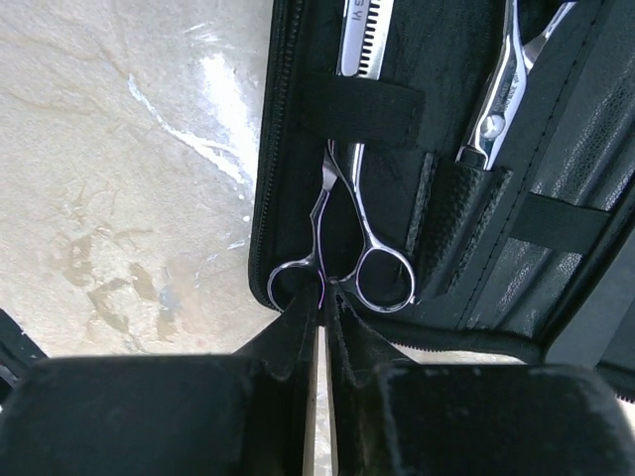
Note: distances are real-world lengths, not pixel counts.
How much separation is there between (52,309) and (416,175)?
16.4cm

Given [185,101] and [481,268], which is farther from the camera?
[481,268]

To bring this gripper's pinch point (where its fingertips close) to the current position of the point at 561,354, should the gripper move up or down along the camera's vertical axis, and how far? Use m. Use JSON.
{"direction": "down", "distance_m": 0.028}

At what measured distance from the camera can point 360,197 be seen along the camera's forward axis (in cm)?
13.4

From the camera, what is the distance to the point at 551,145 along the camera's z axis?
0.128 m

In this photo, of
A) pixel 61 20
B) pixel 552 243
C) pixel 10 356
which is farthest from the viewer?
pixel 10 356

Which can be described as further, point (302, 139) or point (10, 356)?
point (10, 356)

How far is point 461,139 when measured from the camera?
0.127 metres

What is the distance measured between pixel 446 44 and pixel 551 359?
134 millimetres

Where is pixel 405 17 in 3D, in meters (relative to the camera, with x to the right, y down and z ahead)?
(0.022, -0.063, 0.107)

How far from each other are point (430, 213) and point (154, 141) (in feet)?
0.325

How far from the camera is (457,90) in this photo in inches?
4.65

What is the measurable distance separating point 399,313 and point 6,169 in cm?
15.7

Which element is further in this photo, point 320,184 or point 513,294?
point 513,294

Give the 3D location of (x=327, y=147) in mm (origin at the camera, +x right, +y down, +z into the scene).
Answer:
(1, -31, 127)

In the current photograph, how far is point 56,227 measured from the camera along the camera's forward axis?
0.491ft

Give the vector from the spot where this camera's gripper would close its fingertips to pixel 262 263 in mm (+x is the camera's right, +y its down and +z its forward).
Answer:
(-23, -11, 2)

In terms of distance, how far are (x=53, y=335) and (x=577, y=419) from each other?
0.208m

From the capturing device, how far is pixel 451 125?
0.124 metres

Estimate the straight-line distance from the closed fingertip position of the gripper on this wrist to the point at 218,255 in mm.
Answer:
44

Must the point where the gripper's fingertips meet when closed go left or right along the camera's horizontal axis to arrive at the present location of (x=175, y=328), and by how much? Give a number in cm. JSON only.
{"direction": "left", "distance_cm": 6.6}

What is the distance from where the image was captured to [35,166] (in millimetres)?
137

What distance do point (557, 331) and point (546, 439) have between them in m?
0.154

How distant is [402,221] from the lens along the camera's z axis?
0.140 meters

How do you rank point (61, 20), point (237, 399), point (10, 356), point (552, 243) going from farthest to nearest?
point (10, 356), point (552, 243), point (61, 20), point (237, 399)

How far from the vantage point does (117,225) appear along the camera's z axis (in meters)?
0.149

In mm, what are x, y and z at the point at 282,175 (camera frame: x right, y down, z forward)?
(-15, -24, 134)
